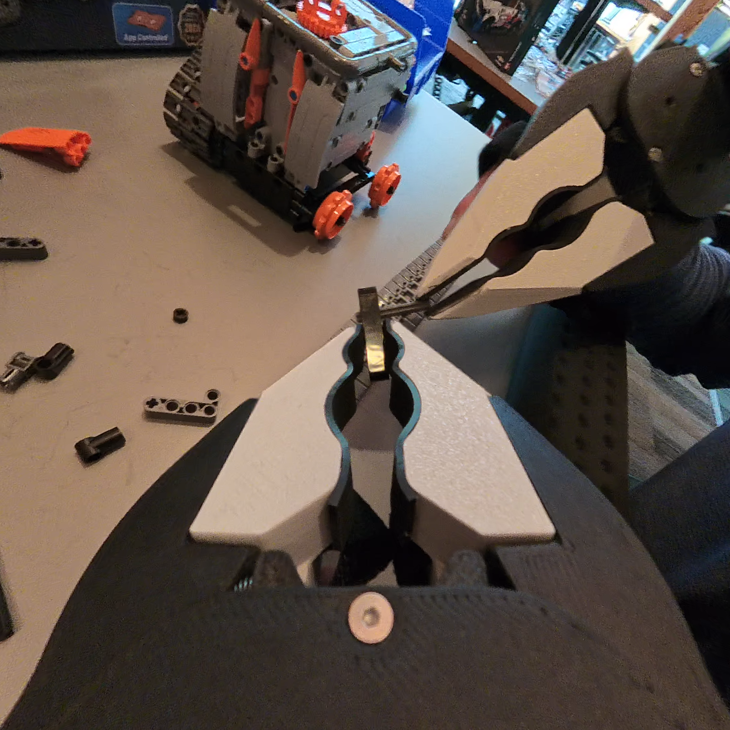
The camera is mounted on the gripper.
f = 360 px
Q: Between point (26, 36) and point (356, 391), which is at greater depth? Reply in plain English.
A: It's point (26, 36).
Q: Between point (331, 361) and point (113, 681), which is at greater depth? Reply in plain English.
A: It's point (331, 361).
Q: Between point (710, 486) and point (722, 275), which is at greater depth? Reply in plain English.
A: It's point (722, 275).
Q: does the camera sit more than 5 centimetres from point (466, 457)
(Y/N)
A: Y.
Q: How far apart, point to point, are point (113, 681) and point (26, 36)? Reply in plain English.
A: About 39.3 centimetres, straight-line.
